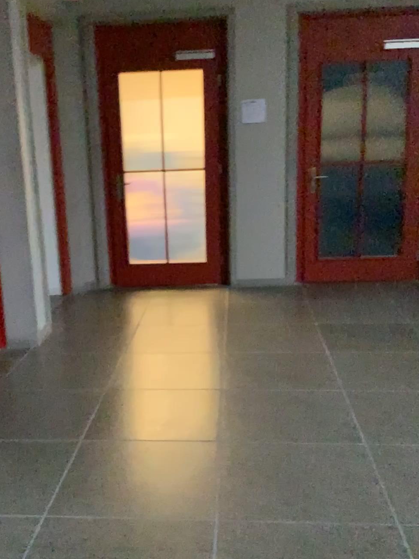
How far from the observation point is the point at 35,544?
2.49 metres

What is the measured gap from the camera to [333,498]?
9.24ft

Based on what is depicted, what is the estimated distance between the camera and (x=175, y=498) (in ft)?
9.24

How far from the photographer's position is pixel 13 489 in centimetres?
289

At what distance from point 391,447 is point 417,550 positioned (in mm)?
797

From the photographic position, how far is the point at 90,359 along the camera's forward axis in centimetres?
452

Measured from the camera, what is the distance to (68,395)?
393 centimetres

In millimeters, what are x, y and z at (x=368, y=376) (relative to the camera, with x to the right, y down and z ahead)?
(946, 577, 4162)

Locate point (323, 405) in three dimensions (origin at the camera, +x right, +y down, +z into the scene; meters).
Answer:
(0.61, 0.68, 3.74)

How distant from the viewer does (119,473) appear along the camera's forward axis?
3029mm

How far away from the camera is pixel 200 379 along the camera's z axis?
163 inches

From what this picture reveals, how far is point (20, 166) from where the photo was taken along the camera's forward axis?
469 centimetres

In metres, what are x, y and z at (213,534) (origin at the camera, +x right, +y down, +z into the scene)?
(0.01, 0.95, 2.57)
